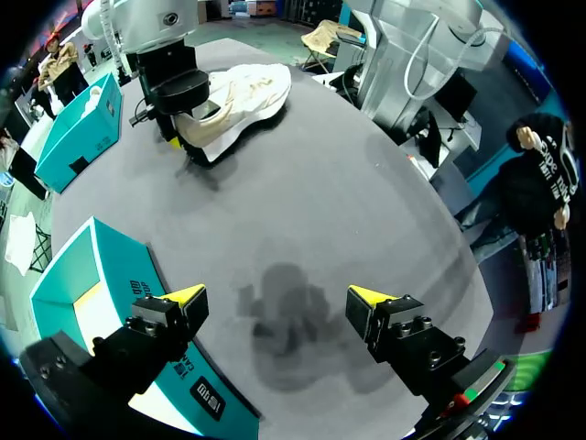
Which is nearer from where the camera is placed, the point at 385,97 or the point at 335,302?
the point at 335,302

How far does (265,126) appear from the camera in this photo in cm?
39.8

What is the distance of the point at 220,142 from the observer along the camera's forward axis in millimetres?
321

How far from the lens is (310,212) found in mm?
330

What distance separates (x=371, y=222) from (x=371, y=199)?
4.9cm

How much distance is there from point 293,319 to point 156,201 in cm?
32.4

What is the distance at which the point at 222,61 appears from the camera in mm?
530

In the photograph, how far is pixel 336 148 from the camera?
39.1 centimetres

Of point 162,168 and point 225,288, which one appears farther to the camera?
point 162,168

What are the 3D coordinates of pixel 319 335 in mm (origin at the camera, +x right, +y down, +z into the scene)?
(51, 178, 258)

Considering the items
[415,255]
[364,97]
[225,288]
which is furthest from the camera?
[364,97]

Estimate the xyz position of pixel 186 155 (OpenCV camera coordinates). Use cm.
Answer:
(-21.0, -13.5, 35.4)

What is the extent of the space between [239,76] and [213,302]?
419 millimetres

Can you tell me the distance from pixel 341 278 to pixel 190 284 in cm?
24.2

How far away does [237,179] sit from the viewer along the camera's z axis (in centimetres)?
34.2

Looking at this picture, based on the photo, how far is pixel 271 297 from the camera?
10.82 inches

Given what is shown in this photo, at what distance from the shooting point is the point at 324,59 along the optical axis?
5.649 ft

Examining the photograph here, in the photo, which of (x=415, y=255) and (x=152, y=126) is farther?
(x=152, y=126)

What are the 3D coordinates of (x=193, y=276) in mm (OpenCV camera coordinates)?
(-147, 90, 273)

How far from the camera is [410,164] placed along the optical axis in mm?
403

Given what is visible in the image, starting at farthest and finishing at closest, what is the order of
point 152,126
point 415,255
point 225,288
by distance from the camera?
point 152,126, point 415,255, point 225,288

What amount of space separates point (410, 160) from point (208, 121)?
1.540 feet

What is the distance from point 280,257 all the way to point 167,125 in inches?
11.14
